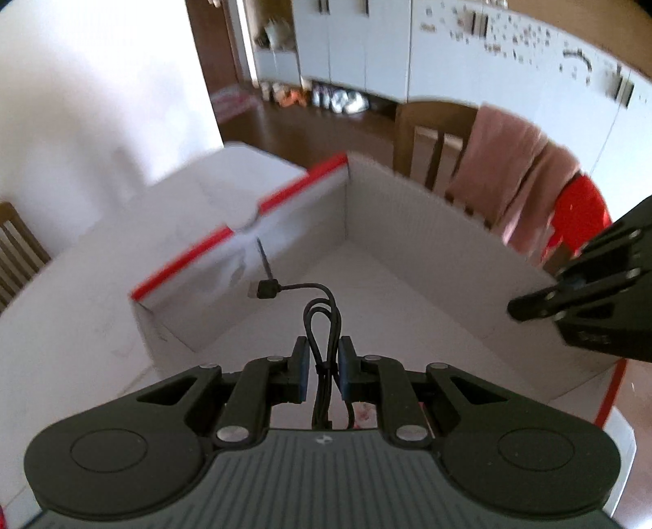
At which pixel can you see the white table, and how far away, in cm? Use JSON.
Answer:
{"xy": [82, 326], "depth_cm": 28.3}

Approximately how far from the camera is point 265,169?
0.419 metres

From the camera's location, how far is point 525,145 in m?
0.401

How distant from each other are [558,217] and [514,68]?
1.262 metres

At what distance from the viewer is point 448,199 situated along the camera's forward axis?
60.6cm

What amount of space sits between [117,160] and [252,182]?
852mm

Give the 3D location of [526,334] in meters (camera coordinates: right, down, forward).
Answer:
(0.152, 0.048, 0.187)

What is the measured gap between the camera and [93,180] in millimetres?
835

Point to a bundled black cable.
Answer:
(322, 313)

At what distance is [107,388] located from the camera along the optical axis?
240mm

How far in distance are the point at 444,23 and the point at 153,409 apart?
183.6 cm

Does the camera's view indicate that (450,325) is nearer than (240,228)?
No

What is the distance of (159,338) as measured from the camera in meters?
0.180

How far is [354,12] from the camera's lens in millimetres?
1387

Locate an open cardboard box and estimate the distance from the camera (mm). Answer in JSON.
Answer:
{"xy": [412, 212], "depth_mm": 231}

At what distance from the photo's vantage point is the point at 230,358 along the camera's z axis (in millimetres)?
255

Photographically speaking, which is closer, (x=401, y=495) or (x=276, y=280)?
(x=401, y=495)

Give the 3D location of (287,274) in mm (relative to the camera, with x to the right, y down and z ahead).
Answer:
(-33, 3, 282)

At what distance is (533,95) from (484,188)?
1.184m

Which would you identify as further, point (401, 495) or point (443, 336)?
point (443, 336)
